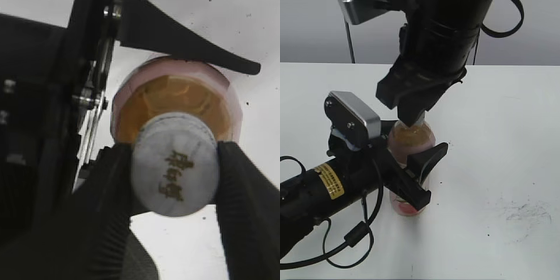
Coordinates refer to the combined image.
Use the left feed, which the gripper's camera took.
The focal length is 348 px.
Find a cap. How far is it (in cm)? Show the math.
Location: (175, 173)
Edges: (174, 111), (174, 217)
Size in the image = 217 − 111 = 106 px
Physical size ≈ 3.1 cm
Depth = focal length × physical size / size in the image = 348 × 3.1 / 106 = 10.2 cm
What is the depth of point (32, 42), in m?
0.13
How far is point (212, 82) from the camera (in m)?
0.14
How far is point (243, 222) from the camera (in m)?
0.08
